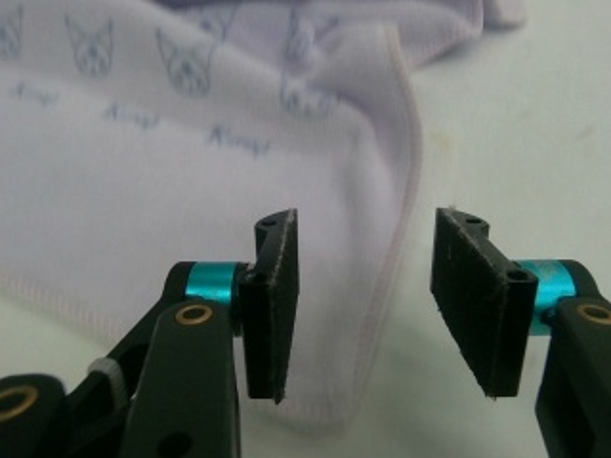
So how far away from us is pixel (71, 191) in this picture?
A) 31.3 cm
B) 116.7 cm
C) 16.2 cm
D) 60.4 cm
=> C) 16.2 cm
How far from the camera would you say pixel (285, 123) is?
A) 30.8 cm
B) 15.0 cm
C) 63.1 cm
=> B) 15.0 cm
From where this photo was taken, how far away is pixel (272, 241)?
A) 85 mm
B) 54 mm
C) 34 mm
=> A) 85 mm
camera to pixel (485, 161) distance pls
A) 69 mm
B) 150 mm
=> B) 150 mm
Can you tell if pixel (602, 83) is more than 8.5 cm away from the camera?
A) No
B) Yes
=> B) Yes
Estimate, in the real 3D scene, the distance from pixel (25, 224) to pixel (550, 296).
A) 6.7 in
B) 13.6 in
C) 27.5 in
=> A) 6.7 in
